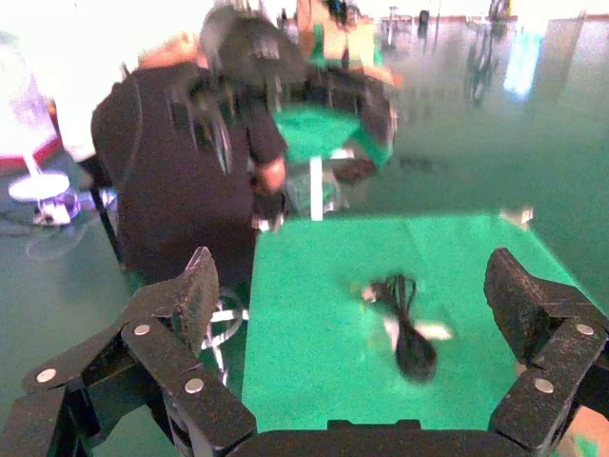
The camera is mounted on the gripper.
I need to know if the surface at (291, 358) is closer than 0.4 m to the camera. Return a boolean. false
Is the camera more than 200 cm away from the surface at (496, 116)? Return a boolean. true
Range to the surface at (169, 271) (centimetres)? 119 cm
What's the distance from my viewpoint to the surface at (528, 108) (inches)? 139 in
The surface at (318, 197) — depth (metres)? 2.15 m
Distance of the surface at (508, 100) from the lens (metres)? 3.68 m
